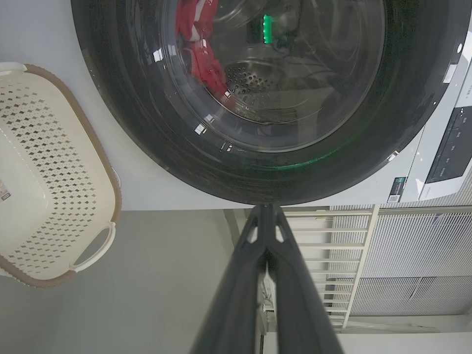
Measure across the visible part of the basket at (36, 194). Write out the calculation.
True size ≈ 30.2 cm
Endpoints: (36, 66), (36, 286)
Size in pixels = 286 − 66 = 220 px
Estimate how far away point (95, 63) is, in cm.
32.1
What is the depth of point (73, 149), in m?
0.429
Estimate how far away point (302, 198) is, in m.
0.429
